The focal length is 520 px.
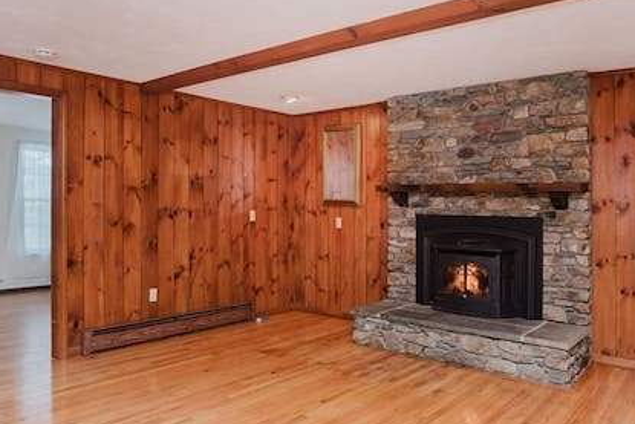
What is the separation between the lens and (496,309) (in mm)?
4257

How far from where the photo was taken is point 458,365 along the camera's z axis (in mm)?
3993

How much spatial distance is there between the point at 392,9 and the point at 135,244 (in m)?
3.09

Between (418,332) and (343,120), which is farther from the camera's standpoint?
(343,120)

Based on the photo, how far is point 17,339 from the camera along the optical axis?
4.84 meters

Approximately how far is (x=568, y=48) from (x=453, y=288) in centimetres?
213

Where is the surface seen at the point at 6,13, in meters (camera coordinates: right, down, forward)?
(-1.74, -1.11, 2.92)

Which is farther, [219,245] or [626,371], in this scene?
[219,245]

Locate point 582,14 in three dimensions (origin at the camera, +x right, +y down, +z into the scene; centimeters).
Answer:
(146, -109, 287)

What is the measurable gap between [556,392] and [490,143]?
2.08 m

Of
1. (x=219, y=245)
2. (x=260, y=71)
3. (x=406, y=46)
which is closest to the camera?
(x=406, y=46)

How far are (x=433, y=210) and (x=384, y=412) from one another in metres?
2.25

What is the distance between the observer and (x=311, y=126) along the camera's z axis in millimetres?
5992

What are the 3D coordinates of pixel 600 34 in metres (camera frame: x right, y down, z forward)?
(1.74, -1.09, 3.18)

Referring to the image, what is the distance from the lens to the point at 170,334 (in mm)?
4795

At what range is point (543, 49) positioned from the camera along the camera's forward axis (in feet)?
11.5

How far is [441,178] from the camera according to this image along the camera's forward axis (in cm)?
476

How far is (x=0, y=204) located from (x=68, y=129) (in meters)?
4.18

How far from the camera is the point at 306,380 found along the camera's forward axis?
3653 millimetres

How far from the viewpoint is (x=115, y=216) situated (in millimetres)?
4519

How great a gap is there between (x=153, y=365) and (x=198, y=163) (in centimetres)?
207

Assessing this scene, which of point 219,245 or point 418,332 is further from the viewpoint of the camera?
point 219,245

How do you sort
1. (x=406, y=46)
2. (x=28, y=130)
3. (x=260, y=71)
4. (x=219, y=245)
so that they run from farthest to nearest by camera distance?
(x=28, y=130)
(x=219, y=245)
(x=260, y=71)
(x=406, y=46)
